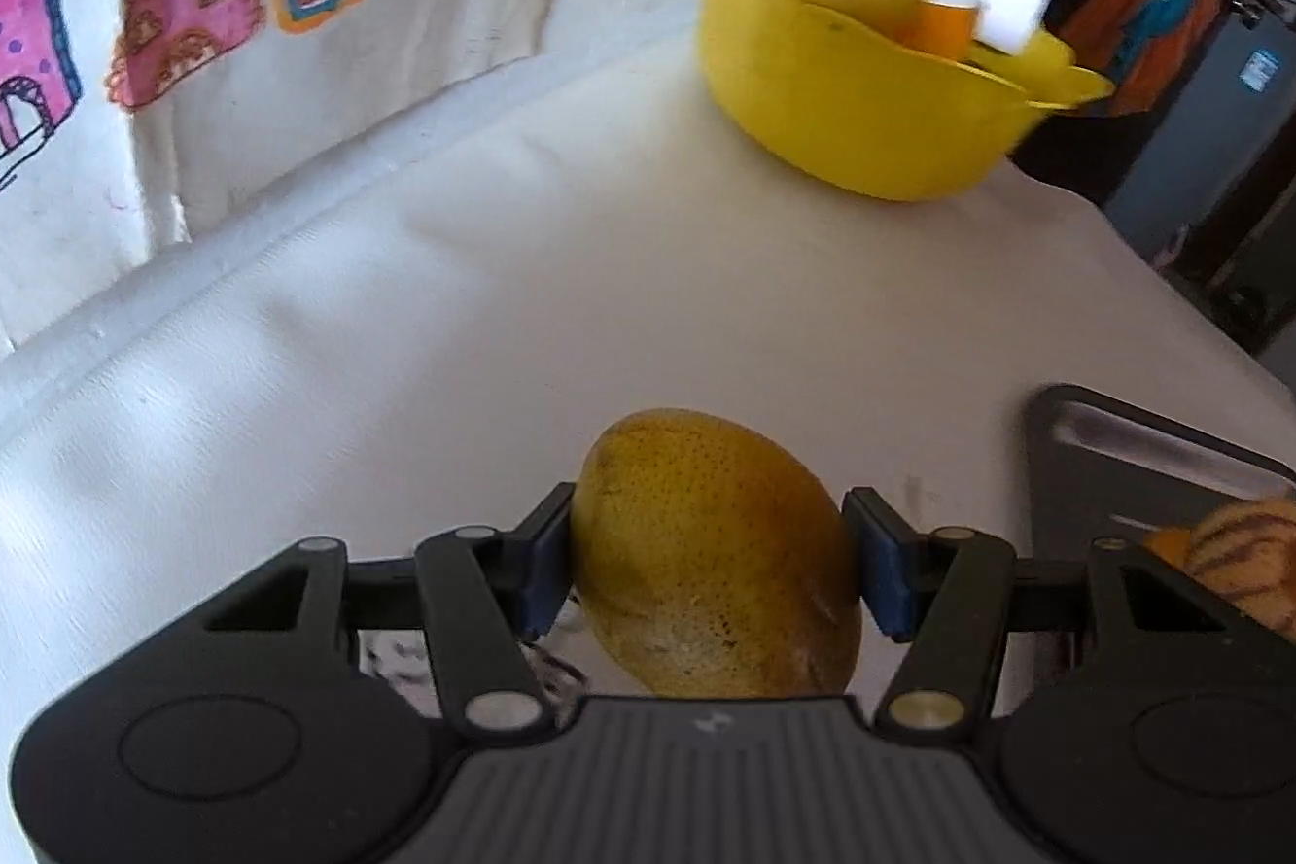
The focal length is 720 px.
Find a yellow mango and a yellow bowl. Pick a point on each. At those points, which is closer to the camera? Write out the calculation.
Yellow mango: at (713, 551), depth ≈ 10.6 cm
Yellow bowl: at (862, 109), depth ≈ 27.6 cm
Depths: 10.6 < 27.6
Answer: yellow mango
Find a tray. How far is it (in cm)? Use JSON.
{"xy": [1155, 460], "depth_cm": 27.2}
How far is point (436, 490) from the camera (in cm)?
18.1
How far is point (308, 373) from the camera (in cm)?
18.7
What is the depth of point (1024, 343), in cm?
30.8
